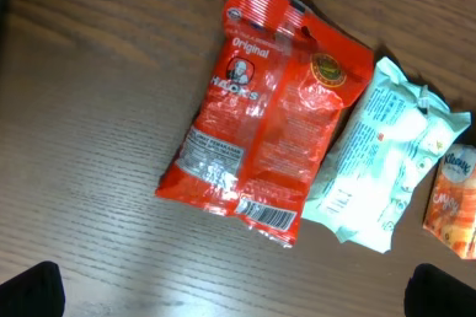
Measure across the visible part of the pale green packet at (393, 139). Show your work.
Real size ≈ 12.6 cm
Endpoints: (334, 231), (426, 88)
Size in the image = √((426 − 334)² + (231 − 88)²) = 170 px
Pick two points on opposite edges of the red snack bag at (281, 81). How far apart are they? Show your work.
Real size ≈ 15.1 cm
Endpoints: (230, 214), (310, 9)
Size in the image = √((310 − 230)² + (214 − 9)²) = 220 px
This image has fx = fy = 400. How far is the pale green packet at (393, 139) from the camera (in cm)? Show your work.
Depth = focal length × real size / size in the image = 400 × 12.6 / 170 = 29.6 cm
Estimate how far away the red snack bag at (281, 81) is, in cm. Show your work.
Depth = focal length × real size / size in the image = 400 × 15.1 / 220 = 27.5 cm
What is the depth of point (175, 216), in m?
0.313
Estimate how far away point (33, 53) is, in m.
0.277
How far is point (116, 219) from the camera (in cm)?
31.0
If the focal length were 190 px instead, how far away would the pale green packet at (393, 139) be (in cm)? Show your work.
Depth = focal length × real size / size in the image = 190 × 12.6 / 170 = 14.1 cm
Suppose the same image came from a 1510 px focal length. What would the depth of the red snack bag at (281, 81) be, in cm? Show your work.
Depth = focal length × real size / size in the image = 1510 × 15.1 / 220 = 103.6 cm
